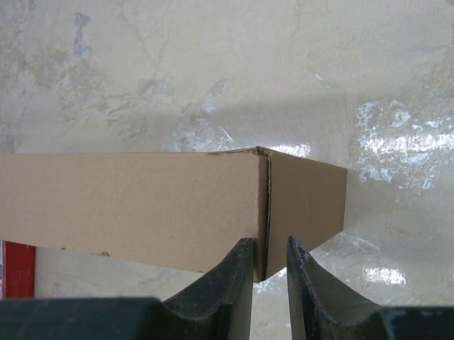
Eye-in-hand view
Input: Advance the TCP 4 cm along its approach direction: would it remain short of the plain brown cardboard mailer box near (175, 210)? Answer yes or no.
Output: No
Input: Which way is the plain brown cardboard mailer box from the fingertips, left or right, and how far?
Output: 5 cm left
